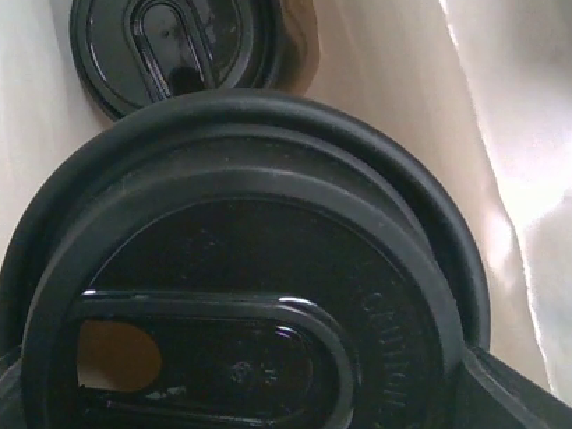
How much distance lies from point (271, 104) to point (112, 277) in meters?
0.038

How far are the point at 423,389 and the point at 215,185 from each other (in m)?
0.047

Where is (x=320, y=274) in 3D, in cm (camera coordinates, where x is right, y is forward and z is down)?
(0.5, 8.7, 0.9)

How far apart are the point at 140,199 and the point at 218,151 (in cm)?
1.4

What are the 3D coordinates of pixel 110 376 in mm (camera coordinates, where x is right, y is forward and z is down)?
(-28, 88, 26)

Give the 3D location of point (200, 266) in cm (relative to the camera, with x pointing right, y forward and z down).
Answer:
(-1.3, 8.4, 0.8)

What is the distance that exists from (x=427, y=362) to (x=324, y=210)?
3.0cm

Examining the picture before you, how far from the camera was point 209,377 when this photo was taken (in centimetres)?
9.0

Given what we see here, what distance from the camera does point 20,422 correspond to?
0.280 feet

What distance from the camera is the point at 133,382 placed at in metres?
0.089

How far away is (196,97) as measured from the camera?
8.9 centimetres

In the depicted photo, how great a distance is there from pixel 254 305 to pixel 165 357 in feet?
0.057

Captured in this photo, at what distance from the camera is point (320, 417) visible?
92 millimetres

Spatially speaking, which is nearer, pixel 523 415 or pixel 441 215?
pixel 523 415

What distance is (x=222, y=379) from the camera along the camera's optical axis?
91mm

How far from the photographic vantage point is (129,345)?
86 mm

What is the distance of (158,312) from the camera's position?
3.28 inches

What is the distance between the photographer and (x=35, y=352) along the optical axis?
81 mm
